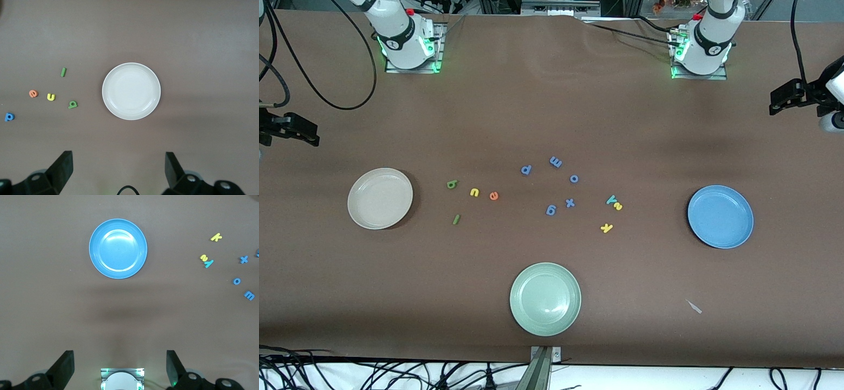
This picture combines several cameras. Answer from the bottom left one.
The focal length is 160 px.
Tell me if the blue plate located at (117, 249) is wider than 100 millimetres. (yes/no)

Yes

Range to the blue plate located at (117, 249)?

Around 21.6 inches

